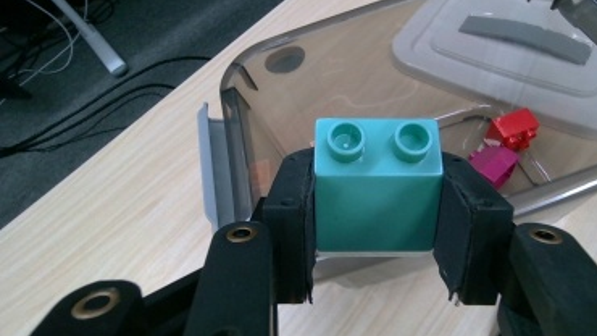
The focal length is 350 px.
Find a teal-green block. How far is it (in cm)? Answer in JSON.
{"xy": [376, 154], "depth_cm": 9.3}
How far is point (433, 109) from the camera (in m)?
0.340
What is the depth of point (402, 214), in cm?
9.4
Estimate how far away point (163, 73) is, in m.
1.406
